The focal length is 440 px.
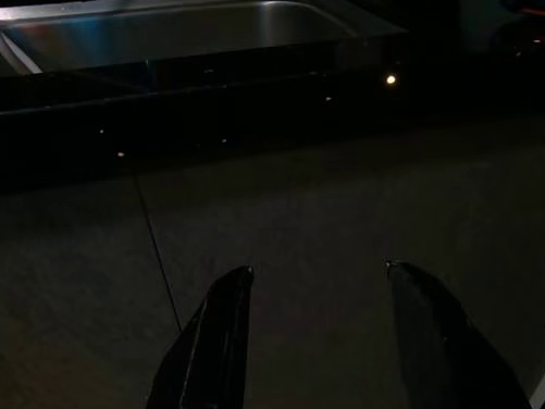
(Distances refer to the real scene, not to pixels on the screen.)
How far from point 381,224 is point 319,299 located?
0.106 metres

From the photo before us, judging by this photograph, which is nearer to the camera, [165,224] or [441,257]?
[165,224]

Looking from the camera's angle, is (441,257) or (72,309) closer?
(72,309)

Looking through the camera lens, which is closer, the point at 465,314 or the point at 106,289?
the point at 465,314

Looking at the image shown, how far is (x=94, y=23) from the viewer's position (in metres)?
0.643

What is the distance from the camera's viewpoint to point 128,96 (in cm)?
28.0

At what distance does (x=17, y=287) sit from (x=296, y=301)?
25.0 cm

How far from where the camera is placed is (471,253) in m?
0.475

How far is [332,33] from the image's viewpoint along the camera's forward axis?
0.567 meters

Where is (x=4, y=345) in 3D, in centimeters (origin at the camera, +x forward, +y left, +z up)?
(39.9, 23.8, -12.5)

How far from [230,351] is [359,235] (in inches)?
14.03

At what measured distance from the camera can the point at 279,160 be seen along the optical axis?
353 millimetres

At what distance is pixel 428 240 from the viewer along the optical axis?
0.447 m

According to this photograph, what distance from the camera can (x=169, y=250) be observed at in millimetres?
380

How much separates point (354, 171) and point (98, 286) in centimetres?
24.0

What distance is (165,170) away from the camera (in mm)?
335

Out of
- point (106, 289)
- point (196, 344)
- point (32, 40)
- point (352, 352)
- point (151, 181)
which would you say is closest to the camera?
point (196, 344)

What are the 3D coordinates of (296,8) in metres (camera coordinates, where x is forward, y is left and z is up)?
(0.650, -0.035, 0.286)

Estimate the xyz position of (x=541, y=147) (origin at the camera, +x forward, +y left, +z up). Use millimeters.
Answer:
(408, -251, 54)

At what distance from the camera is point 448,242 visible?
1.493 ft

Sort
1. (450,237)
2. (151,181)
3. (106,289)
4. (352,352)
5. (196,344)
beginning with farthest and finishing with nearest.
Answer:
1. (352,352)
2. (450,237)
3. (106,289)
4. (151,181)
5. (196,344)

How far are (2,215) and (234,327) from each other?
12.10 inches

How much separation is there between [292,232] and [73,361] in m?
0.247
